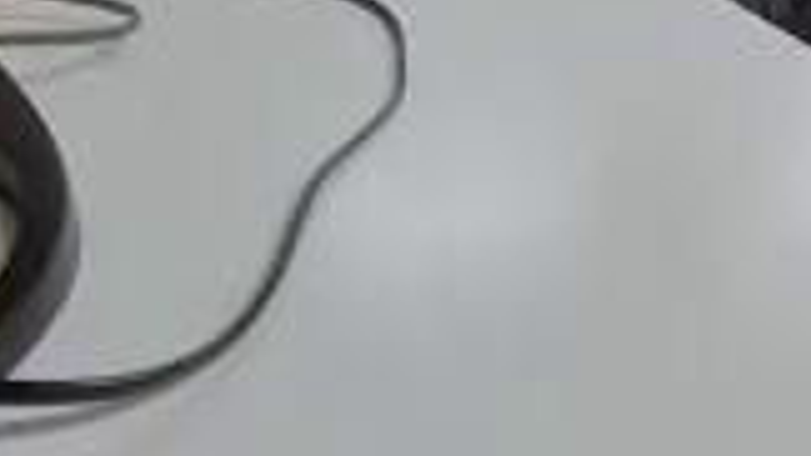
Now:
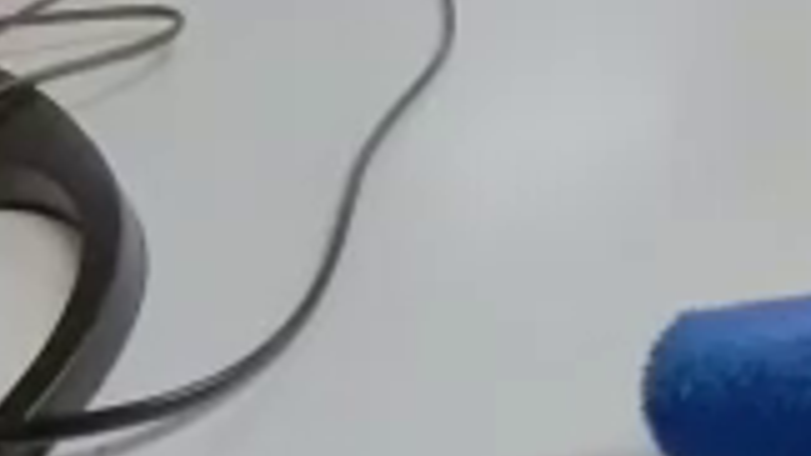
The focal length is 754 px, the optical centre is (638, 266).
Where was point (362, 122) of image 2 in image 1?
[309, 155]
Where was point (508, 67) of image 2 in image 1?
[452, 130]
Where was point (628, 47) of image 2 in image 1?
[565, 133]
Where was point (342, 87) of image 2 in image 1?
[291, 118]
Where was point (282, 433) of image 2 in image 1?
[212, 437]
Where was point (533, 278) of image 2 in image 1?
[468, 328]
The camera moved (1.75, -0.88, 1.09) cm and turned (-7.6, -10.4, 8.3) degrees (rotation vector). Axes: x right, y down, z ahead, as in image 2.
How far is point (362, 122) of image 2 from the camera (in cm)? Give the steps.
In image 1: (309, 155)
Lens distortion: too large to triangulate
Depth ≈ 22.7 cm
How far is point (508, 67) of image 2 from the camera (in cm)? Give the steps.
In image 1: (452, 130)
Lens distortion: small
With the camera's turn undone = (452, 130) rotated by (7.6, 10.4, -8.3) degrees = (564, 48)
Shift in x = 564 − 508 = 56 px
Pixels from centre = 564 − 638 = -74 px
Depth = (focal length × move right − pixels from centre × move ahead) ÷ shift = (754 × 1.75 − (-74) × 1.09) ÷ 56 = (1319.5 − (-80.66)) ÷ 56 = 1400.16 ÷ 56 = 25.0 cm
